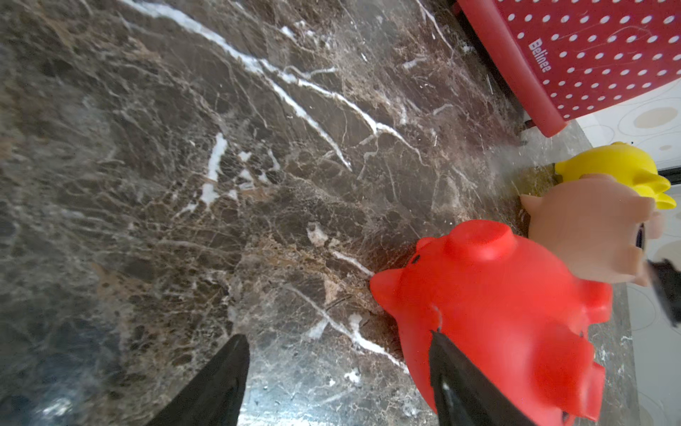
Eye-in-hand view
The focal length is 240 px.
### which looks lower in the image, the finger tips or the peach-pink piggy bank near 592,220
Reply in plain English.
In the image, the finger tips appear lower than the peach-pink piggy bank near 592,220.

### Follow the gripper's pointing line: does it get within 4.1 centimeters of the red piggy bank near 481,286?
No

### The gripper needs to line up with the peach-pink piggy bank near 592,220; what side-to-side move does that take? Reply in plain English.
To line the gripper up with the peach-pink piggy bank near 592,220, it needs to move 27.2 centimeters right.

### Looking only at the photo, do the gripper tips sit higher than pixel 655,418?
Yes.

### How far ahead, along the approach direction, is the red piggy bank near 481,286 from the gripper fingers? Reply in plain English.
In the gripper's forward direction, the gap from the tips to the red piggy bank near 481,286 measures 2.7 centimeters.

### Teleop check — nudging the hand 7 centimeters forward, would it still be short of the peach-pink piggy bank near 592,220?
Yes

